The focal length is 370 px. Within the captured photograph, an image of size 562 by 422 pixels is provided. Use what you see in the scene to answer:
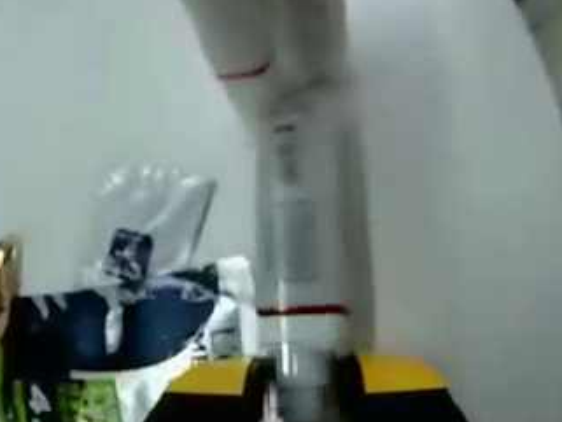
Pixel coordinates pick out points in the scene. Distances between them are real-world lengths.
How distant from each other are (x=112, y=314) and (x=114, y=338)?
0.011 meters

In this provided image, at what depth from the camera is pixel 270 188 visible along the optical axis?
130 millimetres

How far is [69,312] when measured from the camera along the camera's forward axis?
0.489 feet

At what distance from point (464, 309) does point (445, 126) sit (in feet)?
0.268

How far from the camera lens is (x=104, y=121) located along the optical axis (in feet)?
0.646

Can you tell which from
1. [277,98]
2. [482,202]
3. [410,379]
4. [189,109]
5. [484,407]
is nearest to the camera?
[410,379]

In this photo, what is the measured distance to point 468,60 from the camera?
0.168 m

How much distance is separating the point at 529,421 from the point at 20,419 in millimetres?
227

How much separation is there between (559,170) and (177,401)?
174 millimetres

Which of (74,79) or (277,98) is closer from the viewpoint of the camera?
(277,98)

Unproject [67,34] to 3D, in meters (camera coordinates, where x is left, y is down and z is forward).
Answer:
(0.188, -0.152, 0.259)

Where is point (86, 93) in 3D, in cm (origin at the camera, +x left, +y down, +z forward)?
(12.9, -7.6, 21.3)

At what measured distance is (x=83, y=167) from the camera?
0.186m

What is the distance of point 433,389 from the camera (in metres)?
0.080

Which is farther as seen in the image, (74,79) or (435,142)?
(74,79)

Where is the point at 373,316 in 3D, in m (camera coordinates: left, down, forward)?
(-0.034, 0.039, 0.129)

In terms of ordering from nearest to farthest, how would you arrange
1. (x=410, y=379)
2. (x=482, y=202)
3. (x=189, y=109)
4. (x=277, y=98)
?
(x=410, y=379), (x=482, y=202), (x=277, y=98), (x=189, y=109)

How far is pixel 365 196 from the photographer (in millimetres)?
148

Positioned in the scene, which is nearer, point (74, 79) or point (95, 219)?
point (95, 219)

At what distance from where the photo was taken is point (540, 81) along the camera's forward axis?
0.155m

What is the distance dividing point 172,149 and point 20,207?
0.109 metres

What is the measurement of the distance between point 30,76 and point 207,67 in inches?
7.02

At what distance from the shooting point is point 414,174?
148 mm
